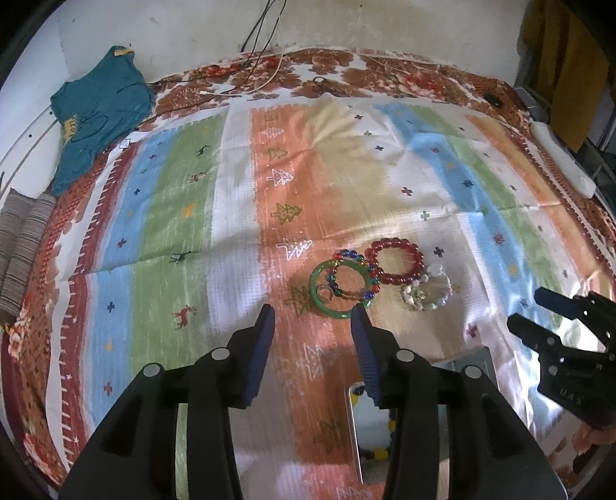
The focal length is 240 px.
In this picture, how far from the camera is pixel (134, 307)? 23.6 centimeters
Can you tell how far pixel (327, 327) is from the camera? 24.3 centimeters
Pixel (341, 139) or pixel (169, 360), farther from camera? Pixel (341, 139)
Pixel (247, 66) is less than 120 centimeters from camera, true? Yes
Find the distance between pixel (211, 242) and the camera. 28.8 centimeters
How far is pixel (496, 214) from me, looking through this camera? 33.2 centimeters
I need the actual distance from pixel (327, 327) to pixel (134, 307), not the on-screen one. 24.6 centimeters
